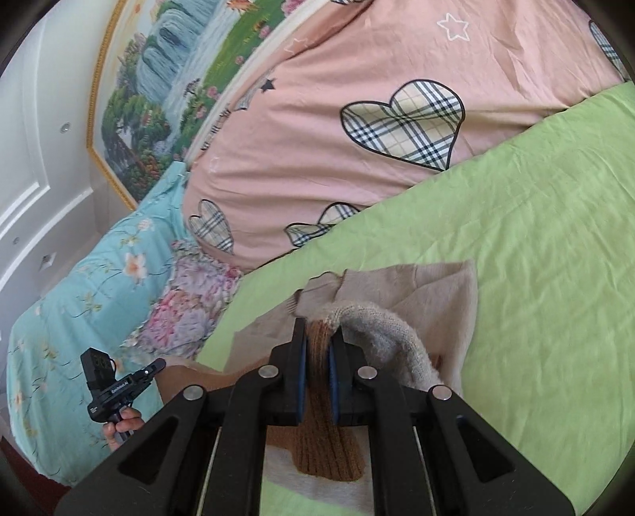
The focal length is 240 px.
[request] What distance is the spot at (476, 150) from the camera at in millimeters? Just the number.
[reply] 311
[request] Find the depth of the spot at (414, 326). I need it in millimeters. Just the number.
[reply] 250
[request] How far does the camera sit from the spot at (505, 174) in millimeters? Just the number.
[reply] 254
